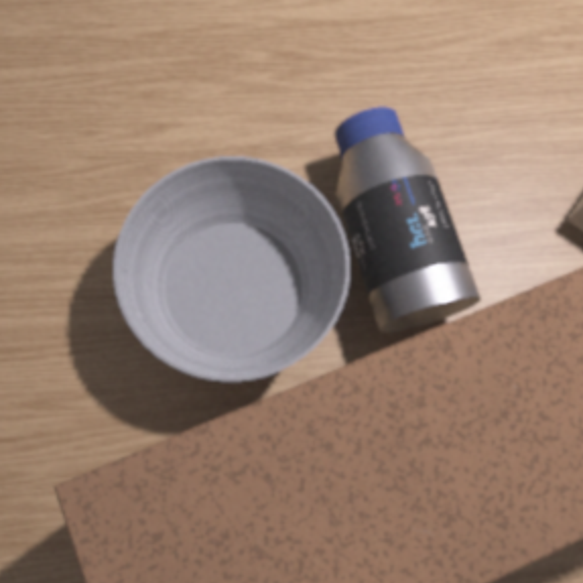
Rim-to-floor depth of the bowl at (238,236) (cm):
3.4 cm
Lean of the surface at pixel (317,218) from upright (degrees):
20°
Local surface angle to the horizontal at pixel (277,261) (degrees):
0°
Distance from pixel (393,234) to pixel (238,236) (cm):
7.3 cm
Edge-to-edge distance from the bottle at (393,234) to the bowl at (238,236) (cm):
1.2 cm
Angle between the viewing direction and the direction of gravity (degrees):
16°
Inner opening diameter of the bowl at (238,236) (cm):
9.2 cm
